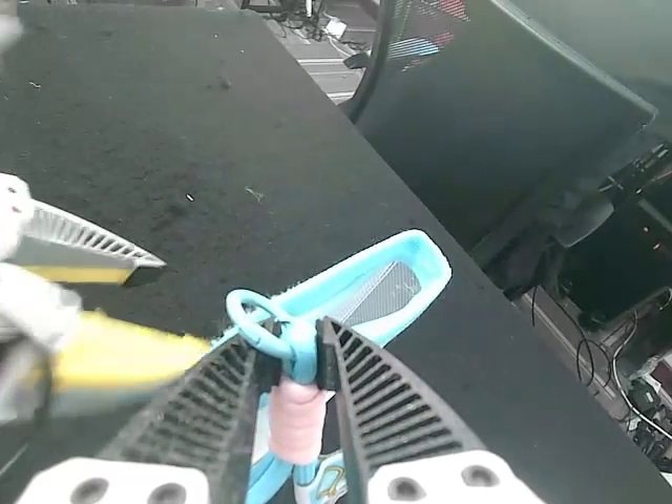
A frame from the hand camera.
From the camera, how far is pixel x=551, y=484 (metres)? Tell me briefly.
=> Pixel x=551, y=484 sits about 0.383 m away.
Depth reading at pixel x=625, y=232 (metres)? Tell me briefly.
=> It's 1.259 m away.
Give the depth of pixel x=429, y=83 relative to the camera. Report lengths in metres. Tell me briefly.
=> Maybe 0.703 m.
